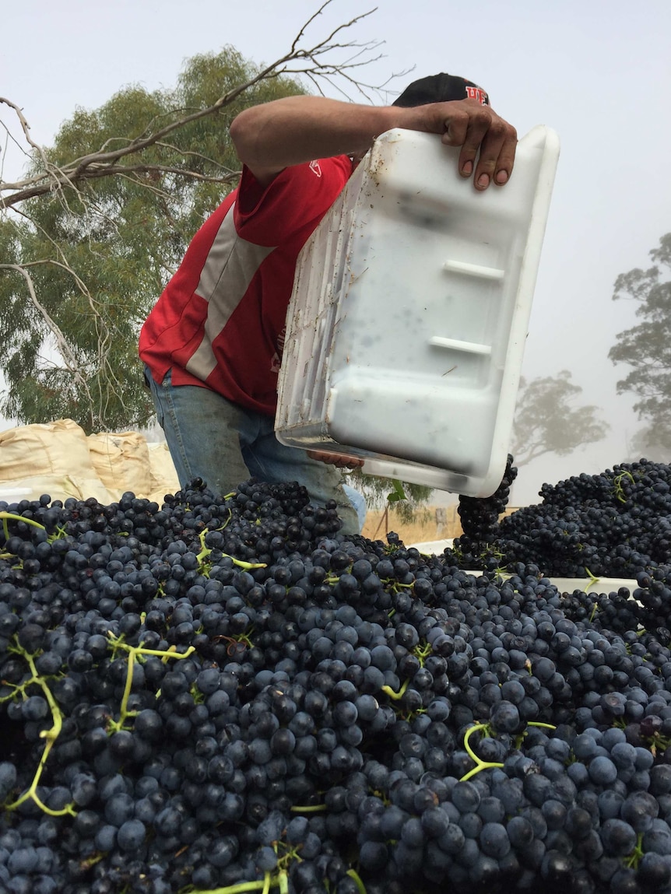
Please report the distance between the lens and the red shirt. Use centimeters. Roughly is fine. -> 131
If I'm looking through this camera, how far away is the black cap in centimeters? Roughly is fine. -> 114
Determine whether the blue jeans is located at a distance greater than 100 centimetres from the camera. -> Yes.
Find the distance between pixel (208, 756) and the camera. Use centimeters. Roughly is fine. -> 67
Looking at this photo, what's the depth of pixel (283, 585) in centimeters? Roughly is fine. -> 78
Compute the depth of pixel (488, 366) in camera coordinates. Use centimeters. Roughly is fine. -> 87
